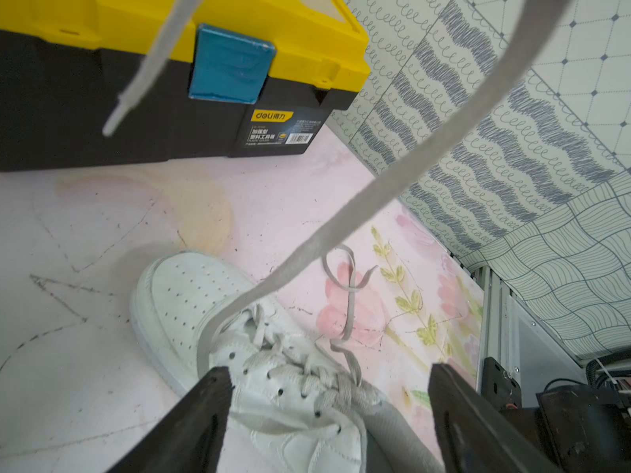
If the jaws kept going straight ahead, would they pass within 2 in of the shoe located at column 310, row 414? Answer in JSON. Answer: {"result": false}
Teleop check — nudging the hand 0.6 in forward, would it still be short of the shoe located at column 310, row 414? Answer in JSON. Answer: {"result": true}
